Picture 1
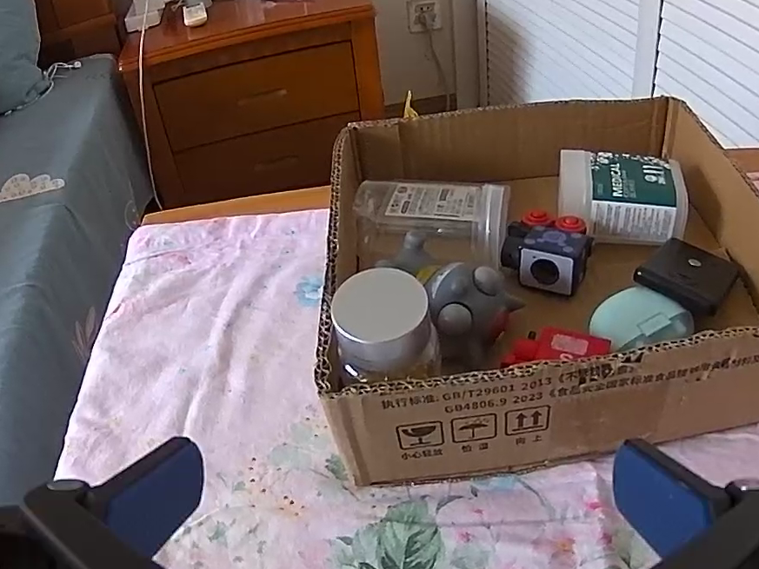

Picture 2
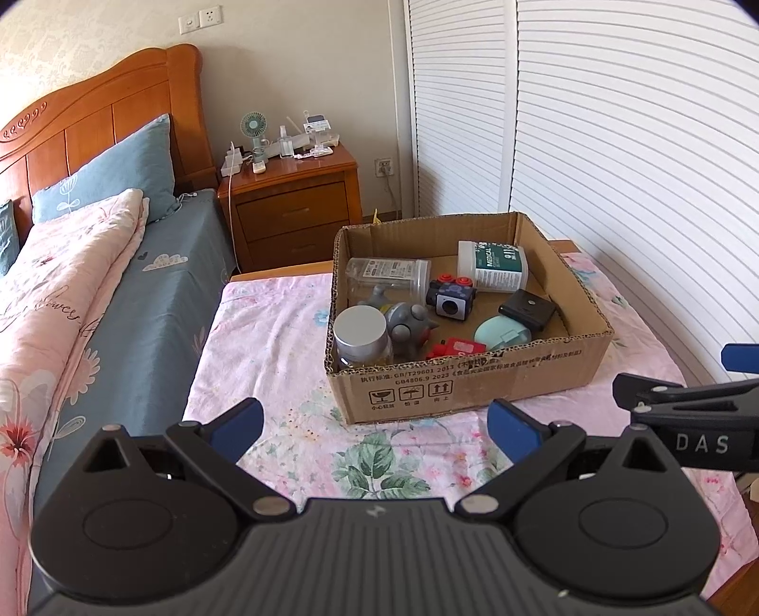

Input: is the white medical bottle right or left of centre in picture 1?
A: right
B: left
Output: A
